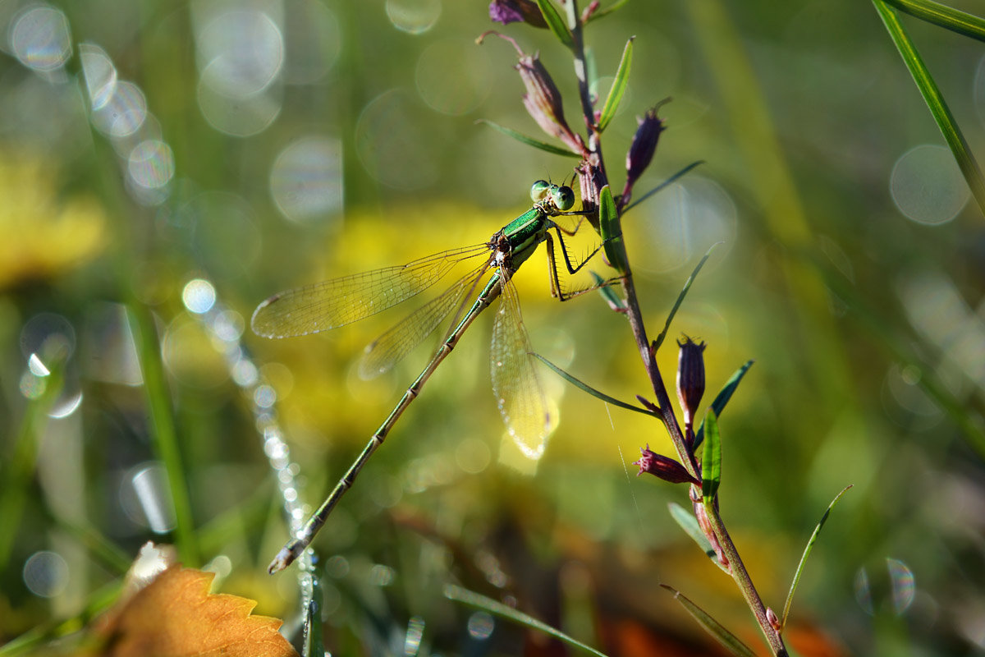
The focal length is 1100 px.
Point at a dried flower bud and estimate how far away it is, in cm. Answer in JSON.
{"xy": [546, 102], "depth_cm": 9.8}
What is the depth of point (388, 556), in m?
0.133
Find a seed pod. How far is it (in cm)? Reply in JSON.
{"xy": [690, 379], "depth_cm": 9.2}
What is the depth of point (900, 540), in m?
0.145
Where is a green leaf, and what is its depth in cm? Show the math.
Position in the image: (806, 556)
Edges: (780, 627), (846, 485)
Span in pixels = √((846 - 780)² + (627 - 485)²) = 157 px
Actual span ≈ 1.2 cm
Distance from the camera = focal length × actual span / span in pixels = 1100 × 1.2 / 157 = 8.4 cm
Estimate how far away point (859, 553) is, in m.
0.142
